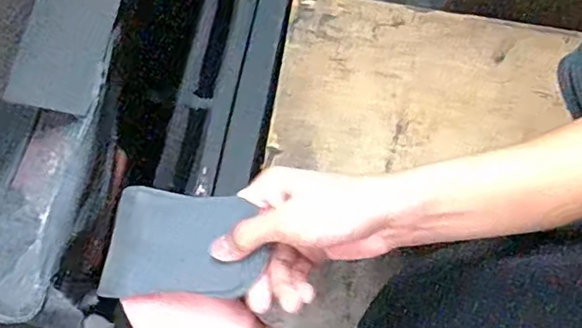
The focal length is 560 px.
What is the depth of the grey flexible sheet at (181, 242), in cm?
44.4
